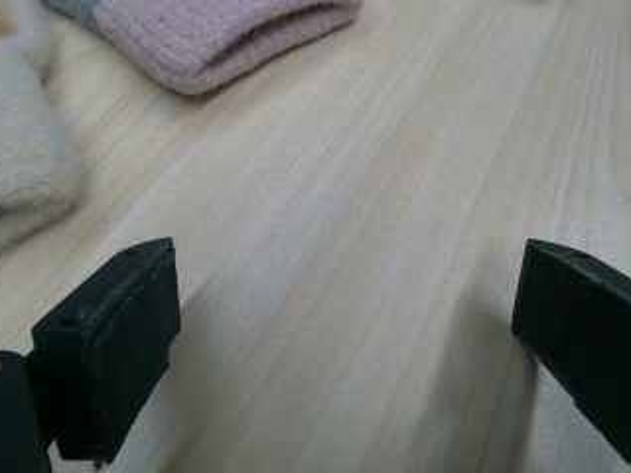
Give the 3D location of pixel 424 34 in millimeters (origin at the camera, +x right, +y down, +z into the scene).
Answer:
(39, -73, 154)

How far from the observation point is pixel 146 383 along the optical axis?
74 millimetres

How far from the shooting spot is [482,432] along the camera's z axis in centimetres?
9.4

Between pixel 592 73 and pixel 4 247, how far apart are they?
189 millimetres

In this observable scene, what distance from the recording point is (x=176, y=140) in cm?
12.9

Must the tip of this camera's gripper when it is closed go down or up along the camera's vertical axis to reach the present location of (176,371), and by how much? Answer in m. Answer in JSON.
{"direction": "down", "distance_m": 0.024}

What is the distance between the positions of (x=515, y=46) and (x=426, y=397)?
0.13 meters

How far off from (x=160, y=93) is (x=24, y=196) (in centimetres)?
5.6

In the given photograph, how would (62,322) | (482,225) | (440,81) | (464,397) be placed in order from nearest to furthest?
1. (62,322)
2. (464,397)
3. (482,225)
4. (440,81)

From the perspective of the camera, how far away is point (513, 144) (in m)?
0.13

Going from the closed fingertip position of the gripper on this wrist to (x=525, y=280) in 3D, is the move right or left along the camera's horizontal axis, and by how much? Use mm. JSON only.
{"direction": "right", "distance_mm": 35}

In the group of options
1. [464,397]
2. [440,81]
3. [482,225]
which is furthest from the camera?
[440,81]

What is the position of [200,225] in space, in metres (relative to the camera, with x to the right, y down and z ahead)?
(-0.031, -0.003, 0.116)

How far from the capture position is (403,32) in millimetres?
154

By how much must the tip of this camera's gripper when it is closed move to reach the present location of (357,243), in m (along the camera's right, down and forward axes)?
(0.003, -0.006, 0.001)

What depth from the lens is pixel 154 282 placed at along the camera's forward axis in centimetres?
7.7

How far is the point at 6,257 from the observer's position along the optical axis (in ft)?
0.36

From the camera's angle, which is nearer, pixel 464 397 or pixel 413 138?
pixel 464 397

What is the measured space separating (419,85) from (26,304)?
131mm

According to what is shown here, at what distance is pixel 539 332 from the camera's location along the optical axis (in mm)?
85

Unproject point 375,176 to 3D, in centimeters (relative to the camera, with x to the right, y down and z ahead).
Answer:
(1.7, -1.7, 12.4)

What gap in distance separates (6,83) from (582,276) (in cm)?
14.2

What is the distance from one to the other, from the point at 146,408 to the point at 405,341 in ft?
0.20

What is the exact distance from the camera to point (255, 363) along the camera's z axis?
0.10m

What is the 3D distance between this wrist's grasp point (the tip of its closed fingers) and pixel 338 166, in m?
0.03

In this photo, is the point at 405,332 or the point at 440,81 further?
the point at 440,81
